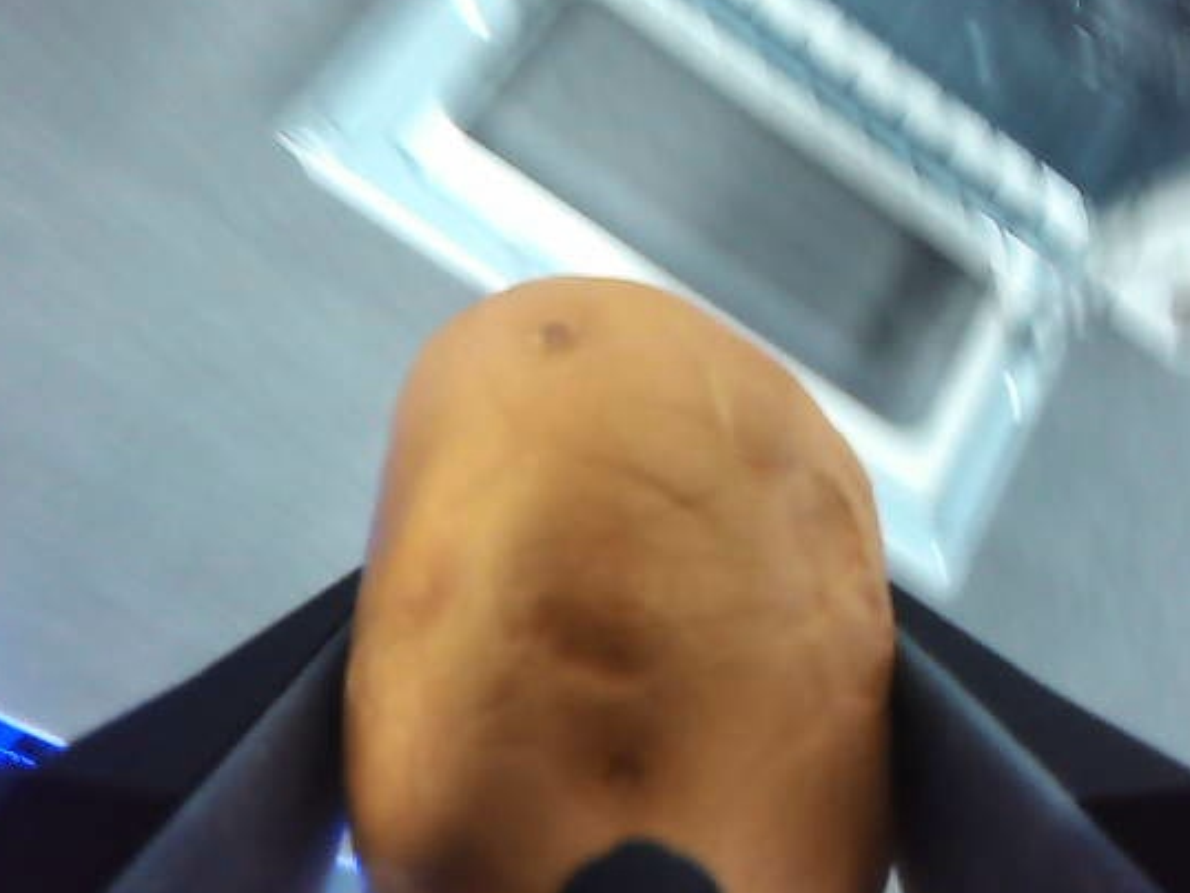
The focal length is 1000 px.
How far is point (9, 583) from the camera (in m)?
0.334
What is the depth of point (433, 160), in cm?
39.2
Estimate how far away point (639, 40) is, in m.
0.432
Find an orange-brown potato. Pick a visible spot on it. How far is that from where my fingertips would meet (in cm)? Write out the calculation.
Where the fingertips would meet: at (626, 585), depth ≈ 13.4 cm
Orange-brown potato: at (626, 630), depth ≈ 8.5 cm
Forward = object depth - fingertip depth = 8.5 - 13.4 = -4.9 cm
Right of the fingertips ≈ 0.0 cm
Down from the fingertips ≈ -0.6 cm
Total distance = √(forward² + right² + down²) = √((-4.9)² + 0.0² + (-0.6)²) = 4.9 cm
